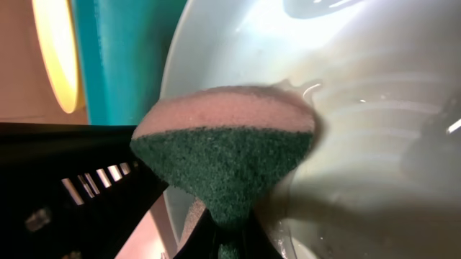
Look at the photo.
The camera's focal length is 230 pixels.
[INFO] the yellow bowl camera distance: 0.311 meters
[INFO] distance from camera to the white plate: 0.065 meters
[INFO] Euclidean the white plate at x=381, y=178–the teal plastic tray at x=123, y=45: 0.180 meters
